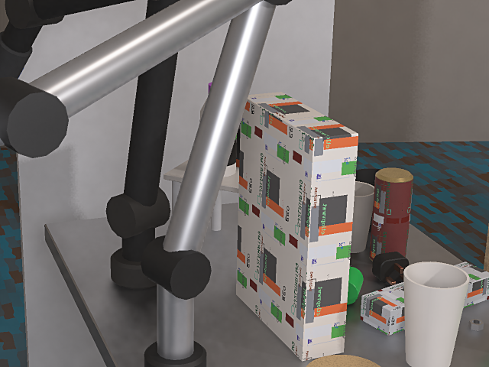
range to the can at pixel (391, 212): 1.415 m.
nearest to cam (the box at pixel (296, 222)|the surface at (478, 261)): The box at pixel (296, 222).
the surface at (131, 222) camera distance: 1.321 m.
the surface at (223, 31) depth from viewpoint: 1.751 m.
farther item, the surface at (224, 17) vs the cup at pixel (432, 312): The cup at pixel (432, 312).
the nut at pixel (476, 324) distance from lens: 1.270 m.
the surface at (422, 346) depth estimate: 1.163 m.
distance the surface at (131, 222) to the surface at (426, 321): 0.407 m.
